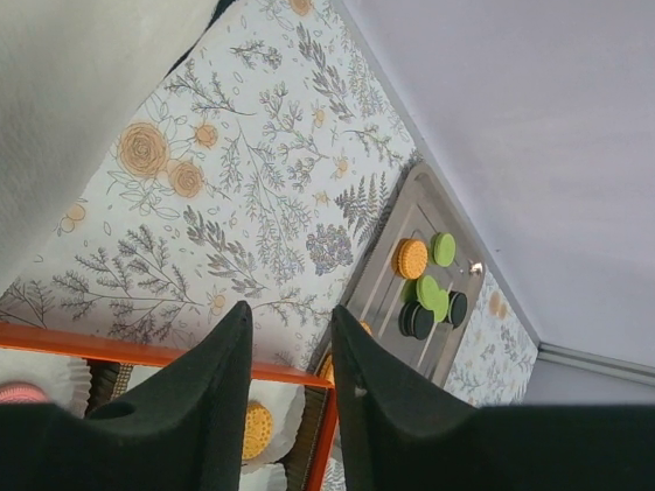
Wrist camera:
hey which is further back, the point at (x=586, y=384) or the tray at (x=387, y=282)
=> the point at (x=586, y=384)
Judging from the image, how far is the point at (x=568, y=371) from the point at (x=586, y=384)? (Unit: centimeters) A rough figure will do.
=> 4 centimeters
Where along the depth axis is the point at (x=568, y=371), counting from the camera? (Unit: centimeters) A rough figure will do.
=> 102 centimeters
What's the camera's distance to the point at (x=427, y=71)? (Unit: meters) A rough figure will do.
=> 0.54 meters
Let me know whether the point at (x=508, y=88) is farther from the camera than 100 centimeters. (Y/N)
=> N
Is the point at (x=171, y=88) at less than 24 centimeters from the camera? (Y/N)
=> N
